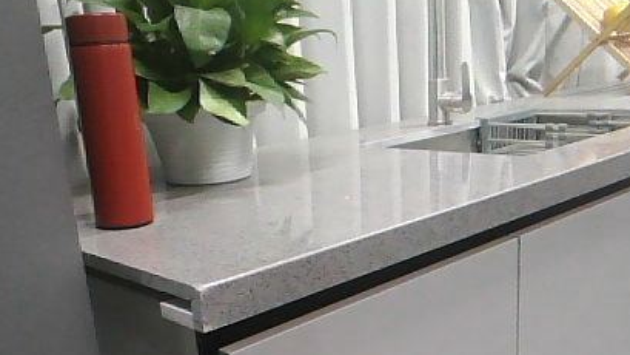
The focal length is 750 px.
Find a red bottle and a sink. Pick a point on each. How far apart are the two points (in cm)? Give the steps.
Red bottle: at (110, 118), depth ≈ 81.8 cm
Sink: at (541, 125), depth ≈ 152.8 cm
Gap in the image plane ≈ 69.4 cm
Depth gap = 152.8 − 81.8 = 71.0 cm
Straight-line distance = √(gap in the image plane² + depth gap²) = √(69.4² + 71.0²) = 99.3 cm
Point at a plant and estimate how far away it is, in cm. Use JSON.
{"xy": [201, 42], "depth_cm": 93.2}
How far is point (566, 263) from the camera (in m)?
1.07
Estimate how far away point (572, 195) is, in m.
1.03
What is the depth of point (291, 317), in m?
0.75
